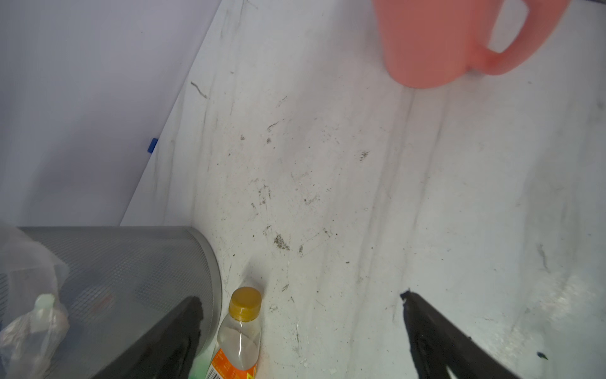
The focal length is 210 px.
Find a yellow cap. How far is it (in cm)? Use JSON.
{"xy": [245, 304], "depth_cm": 26.4}
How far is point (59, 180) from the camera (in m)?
0.433
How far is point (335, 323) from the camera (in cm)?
24.8
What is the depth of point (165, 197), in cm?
44.9
